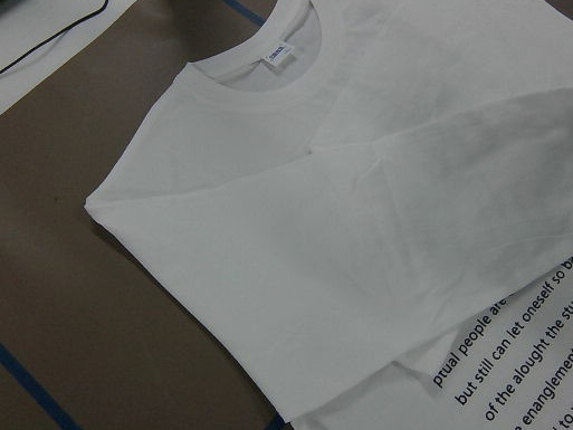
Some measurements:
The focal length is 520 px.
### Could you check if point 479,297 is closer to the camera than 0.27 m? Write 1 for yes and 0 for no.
0

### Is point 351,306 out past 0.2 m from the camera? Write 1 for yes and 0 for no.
1

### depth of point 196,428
~0.395 m

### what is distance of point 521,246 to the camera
~0.440 m

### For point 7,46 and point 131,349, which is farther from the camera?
point 7,46

